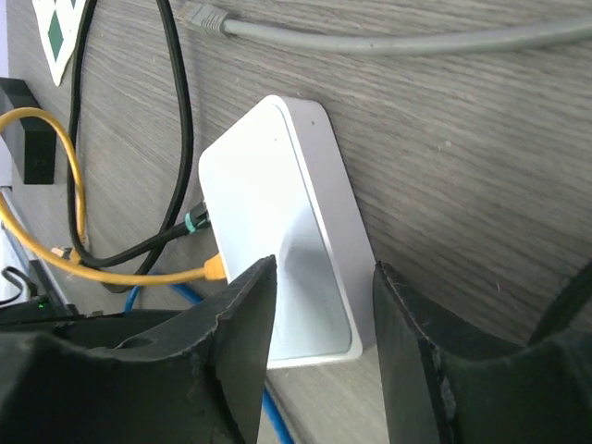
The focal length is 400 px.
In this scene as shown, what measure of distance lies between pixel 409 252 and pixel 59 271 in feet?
1.57

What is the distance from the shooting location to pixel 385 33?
0.14 metres

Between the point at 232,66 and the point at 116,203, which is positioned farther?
the point at 116,203

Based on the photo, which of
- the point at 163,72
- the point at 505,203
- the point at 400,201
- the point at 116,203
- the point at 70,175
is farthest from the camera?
the point at 70,175

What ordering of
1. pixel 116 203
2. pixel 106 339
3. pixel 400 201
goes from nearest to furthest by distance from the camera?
pixel 400 201, pixel 106 339, pixel 116 203

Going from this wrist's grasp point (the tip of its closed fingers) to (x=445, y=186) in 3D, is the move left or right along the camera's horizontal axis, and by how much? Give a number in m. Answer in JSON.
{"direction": "right", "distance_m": 0.040}

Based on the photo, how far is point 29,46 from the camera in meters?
0.48

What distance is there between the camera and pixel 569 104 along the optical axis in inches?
3.95

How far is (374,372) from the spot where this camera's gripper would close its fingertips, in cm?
5.0

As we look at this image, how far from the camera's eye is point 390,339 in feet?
0.35

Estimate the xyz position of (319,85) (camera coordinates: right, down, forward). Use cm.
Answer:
(1.0, -5.6, 16.4)

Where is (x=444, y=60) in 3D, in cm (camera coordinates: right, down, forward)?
(4.8, -5.2, 12.4)

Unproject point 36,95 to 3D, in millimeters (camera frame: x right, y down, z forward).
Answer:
(-295, -144, 479)

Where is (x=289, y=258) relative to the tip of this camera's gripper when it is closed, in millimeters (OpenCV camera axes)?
(-11, -3, 5)

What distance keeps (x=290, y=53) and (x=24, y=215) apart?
57.4 cm

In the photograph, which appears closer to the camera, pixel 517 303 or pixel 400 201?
pixel 517 303

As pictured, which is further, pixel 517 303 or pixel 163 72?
pixel 163 72

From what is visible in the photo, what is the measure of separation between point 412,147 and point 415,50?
0.03m

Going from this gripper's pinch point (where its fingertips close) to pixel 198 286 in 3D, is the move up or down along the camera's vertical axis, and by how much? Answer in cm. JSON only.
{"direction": "down", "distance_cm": 2.3}

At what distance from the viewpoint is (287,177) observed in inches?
5.88

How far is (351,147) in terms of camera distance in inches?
6.12

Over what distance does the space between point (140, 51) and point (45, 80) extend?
23.2 centimetres

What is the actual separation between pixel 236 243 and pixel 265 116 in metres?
0.06

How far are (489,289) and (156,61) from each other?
0.24m

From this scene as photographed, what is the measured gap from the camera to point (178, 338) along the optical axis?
0.08 metres

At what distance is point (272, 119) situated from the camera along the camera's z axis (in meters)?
0.15

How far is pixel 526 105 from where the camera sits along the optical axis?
10.8 centimetres
